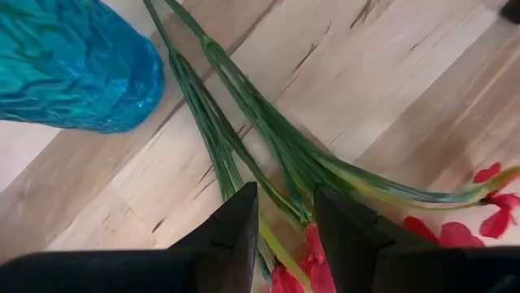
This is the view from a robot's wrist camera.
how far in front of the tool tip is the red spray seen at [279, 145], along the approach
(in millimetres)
38 mm or so.
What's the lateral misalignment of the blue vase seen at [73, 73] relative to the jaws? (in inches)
It's 3.2 in left.
